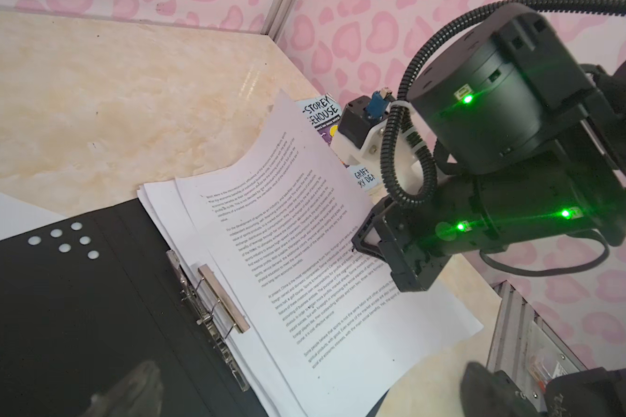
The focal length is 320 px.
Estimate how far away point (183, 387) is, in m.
0.248
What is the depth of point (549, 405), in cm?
31.2
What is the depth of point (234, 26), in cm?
68.3
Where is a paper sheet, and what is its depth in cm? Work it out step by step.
Location: (277, 211)
Endpoints: (219, 170), (396, 379)
Apparent size = √((396 − 219)² + (379 − 170)²) = 274 px
True size ≈ 31.0 cm
Distance = focal length × true size ÷ apparent size = 320 × 31.0 ÷ 274 = 36.2 cm
